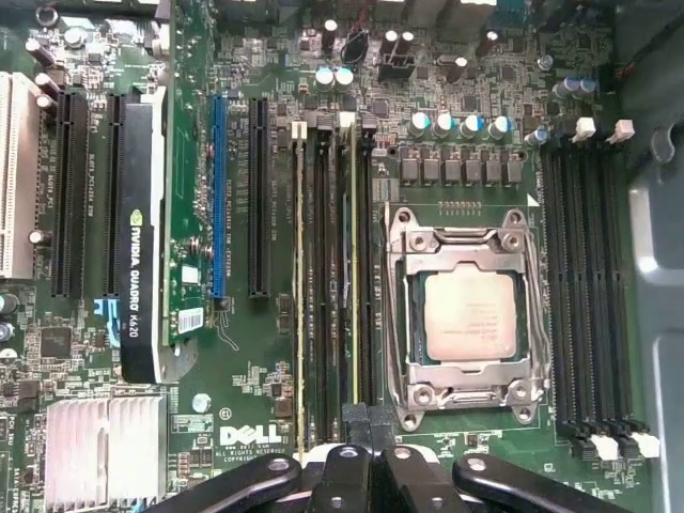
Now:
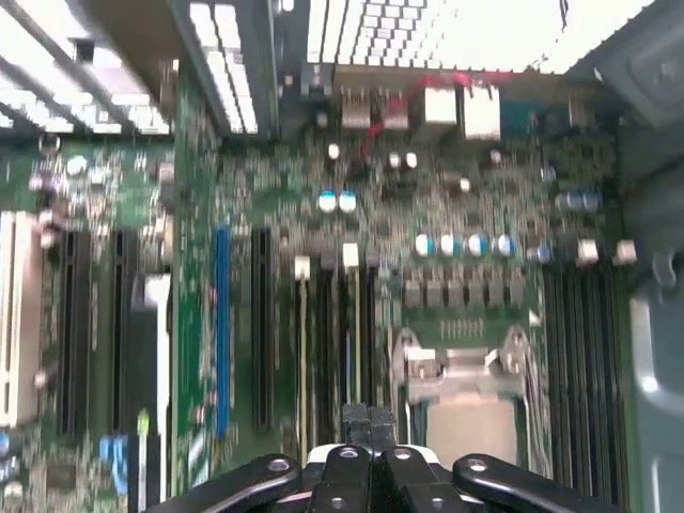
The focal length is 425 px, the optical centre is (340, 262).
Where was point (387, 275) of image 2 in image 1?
[384, 152]
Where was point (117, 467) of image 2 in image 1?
[111, 323]
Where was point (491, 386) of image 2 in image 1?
[489, 262]
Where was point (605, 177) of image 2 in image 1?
[602, 65]
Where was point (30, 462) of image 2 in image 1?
[25, 325]
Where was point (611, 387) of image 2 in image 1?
[611, 267]
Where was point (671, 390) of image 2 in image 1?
[671, 267]
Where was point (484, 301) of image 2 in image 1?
[482, 180]
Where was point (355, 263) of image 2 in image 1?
[352, 127]
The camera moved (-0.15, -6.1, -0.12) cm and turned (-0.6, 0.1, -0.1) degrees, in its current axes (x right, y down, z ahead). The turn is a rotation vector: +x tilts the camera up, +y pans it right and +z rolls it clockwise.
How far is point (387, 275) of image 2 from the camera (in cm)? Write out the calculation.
Same point in image 1: (384, 152)
Lens distortion: small
Without the rotation = (384, 152) rotated by (0.6, -0.1, 0.1) degrees = (384, 147)
Disparity in y = 147 − 275 = -128 px
Pixels from centre = 147 − 262 = -115 px
Depth = (focal length × move down − pixels from centre × move ahead) / disparity = (425 × (-6.1) − (-115) × (-0.12)) / (-128) = (-2592.5 − 13.8) / (-128) = -2606.3 / (-128) = 20.4 cm
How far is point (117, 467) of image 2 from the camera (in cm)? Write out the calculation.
Same point in image 1: (111, 323)
Lens distortion: small
Without the rotation = (111, 323) rotated by (0.6, -0.1, 0.1) degrees = (110, 318)
Disparity in y = 318 − 467 = -149 px
Pixels from centre = 318 − 262 = 56 px
Depth = (focal length × move down − pixels from centre × move ahead) / disparity = (425 × (-6.1) − 56 × (-0.12)) / (-149) = (-2592.5 − (-6.72)) / (-149) = -2585.78 / (-149) = 17.4 cm
